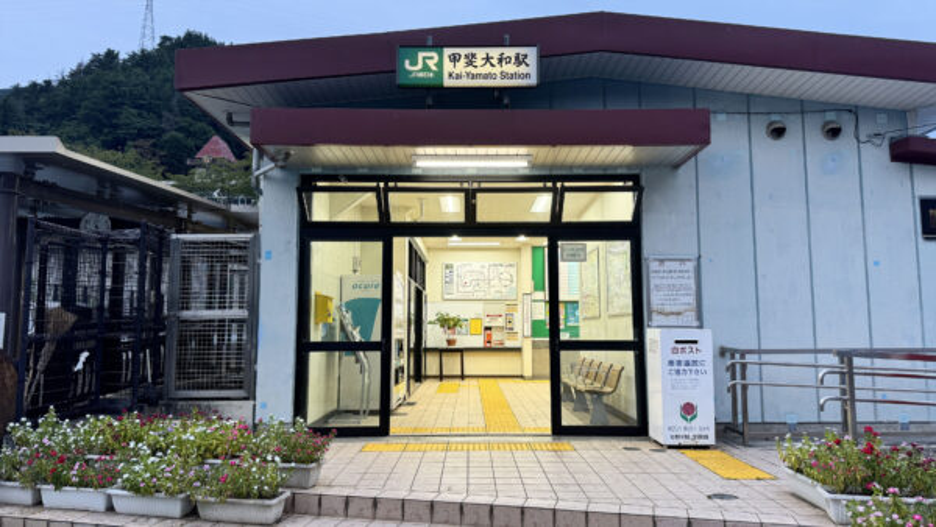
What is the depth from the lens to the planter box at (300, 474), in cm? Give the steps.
Edges: (279, 466), (321, 466)
Real size across the view ≈ 31.6 cm
Size in pixels = 321 − 279 = 42 px
Focal length ≈ 610 px
Depth = focal length × real size ÷ size in pixels = 610 × 31.6 ÷ 42 = 459.0 cm
